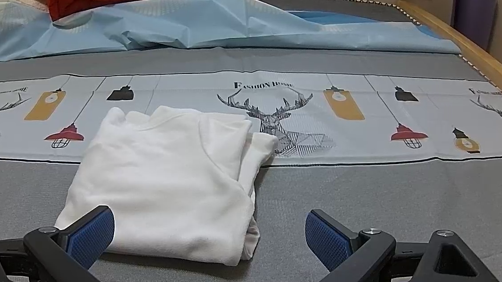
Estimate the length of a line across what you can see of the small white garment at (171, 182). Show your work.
Physical size ~ 22.5 cm
Edge pixels: (77, 172), (254, 192)
Size in the image = sqrt((254 - 77)**2 + (192 - 172)**2) = 178 px
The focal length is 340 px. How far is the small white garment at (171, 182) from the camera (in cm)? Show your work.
Distance from the camera = focal length * physical size / size in the image = 340 * 22.5 / 178 = 43.0 cm
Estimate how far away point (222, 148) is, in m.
0.442
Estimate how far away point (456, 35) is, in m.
0.907
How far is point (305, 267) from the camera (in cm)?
33.3
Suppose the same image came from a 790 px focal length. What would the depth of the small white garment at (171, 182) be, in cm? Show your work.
Distance from the camera = focal length * physical size / size in the image = 790 * 22.5 / 178 = 99.9 cm
